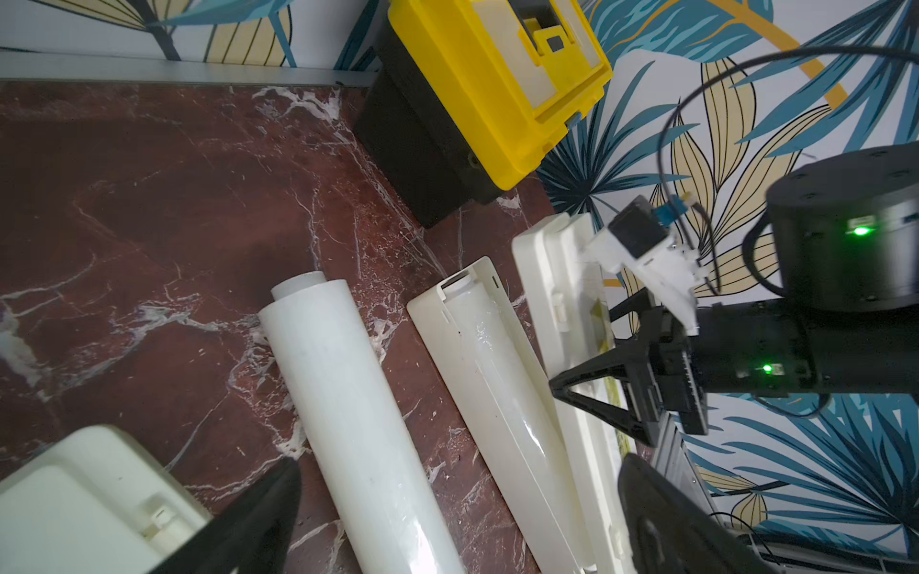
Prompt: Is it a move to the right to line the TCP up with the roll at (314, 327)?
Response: no

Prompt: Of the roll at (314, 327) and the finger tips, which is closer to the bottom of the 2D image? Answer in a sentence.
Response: The finger tips are nearer the bottom of the 2D image than the roll at (314, 327).

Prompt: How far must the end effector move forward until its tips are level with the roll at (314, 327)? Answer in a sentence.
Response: Along the tool axis, the roll at (314, 327) sits beyond the tool tip by 5.1 inches.

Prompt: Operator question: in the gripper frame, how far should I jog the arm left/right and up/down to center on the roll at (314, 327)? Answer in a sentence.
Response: The in-plane displacement from the gripper axis to the roll at (314, 327) amounts to 4.0 inches to the left and 1.6 inches down.

